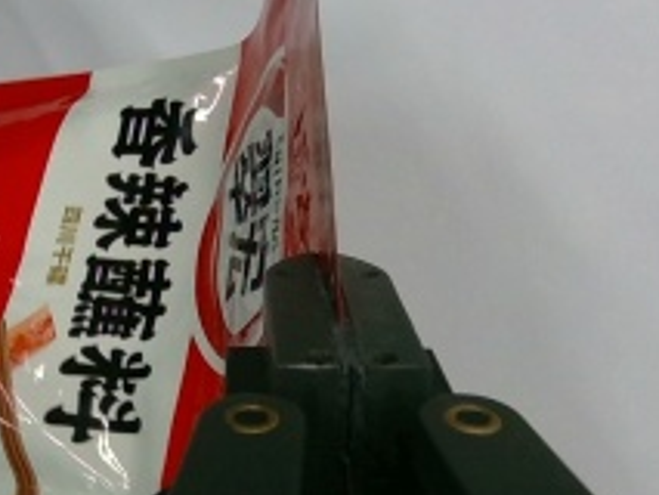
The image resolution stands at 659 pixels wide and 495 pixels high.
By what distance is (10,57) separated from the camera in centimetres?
26.3

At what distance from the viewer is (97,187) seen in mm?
208

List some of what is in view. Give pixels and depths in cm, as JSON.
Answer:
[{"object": "sachet", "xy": [103, 314], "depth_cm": 19.5}]

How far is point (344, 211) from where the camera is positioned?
26.4 centimetres

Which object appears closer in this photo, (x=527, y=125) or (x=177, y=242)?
(x=177, y=242)

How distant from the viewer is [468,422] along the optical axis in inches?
2.94

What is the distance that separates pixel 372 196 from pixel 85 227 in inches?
4.49

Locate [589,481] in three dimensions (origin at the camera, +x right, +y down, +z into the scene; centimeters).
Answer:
(8.8, 8.0, 23.8)

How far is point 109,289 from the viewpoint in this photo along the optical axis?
0.646ft

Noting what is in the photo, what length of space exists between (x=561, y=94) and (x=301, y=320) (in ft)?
0.825

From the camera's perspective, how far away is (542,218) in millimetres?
280

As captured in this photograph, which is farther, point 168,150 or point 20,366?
point 168,150

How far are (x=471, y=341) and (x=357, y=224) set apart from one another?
61 millimetres

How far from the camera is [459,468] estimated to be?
2.60 inches

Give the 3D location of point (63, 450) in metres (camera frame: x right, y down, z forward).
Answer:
(-0.077, 0.059, 0.186)

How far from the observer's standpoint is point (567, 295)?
26.7 centimetres

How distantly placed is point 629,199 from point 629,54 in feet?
0.258

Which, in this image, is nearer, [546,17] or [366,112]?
[366,112]
